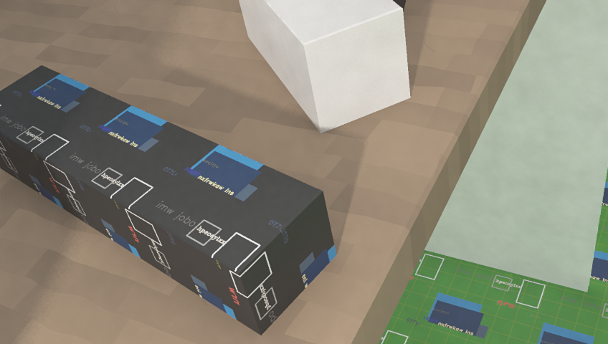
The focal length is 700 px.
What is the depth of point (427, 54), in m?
0.381
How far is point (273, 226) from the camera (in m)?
0.249
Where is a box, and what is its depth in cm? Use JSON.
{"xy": [168, 195], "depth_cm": 27.2}
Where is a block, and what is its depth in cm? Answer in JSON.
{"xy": [333, 54], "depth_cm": 32.0}
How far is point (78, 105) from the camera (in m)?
0.331
